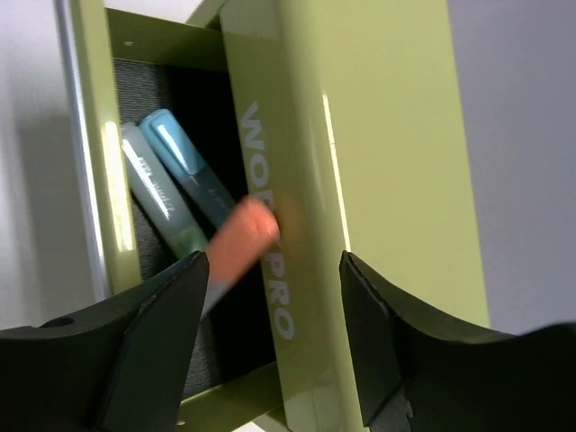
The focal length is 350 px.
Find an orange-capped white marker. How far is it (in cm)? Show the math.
Location: (248, 231)
Opposite edges: (211, 239), (245, 272)
Size in pixels = sqrt((245 - 211)^2 + (272 - 239)^2) = 47 px
True size ≈ 2.6 cm
Depth = focal length * true size / size in pixels = 350 * 2.6 / 47 = 19.4 cm
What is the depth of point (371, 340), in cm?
9.7
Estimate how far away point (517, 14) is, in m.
0.35
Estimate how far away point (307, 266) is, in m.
0.17
